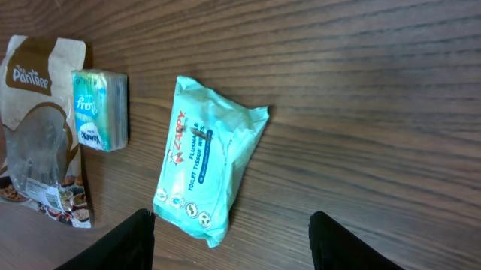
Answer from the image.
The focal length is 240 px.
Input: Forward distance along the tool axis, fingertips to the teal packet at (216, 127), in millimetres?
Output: 88 mm
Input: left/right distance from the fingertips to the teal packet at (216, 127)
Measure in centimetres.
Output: 1.6 cm to the left
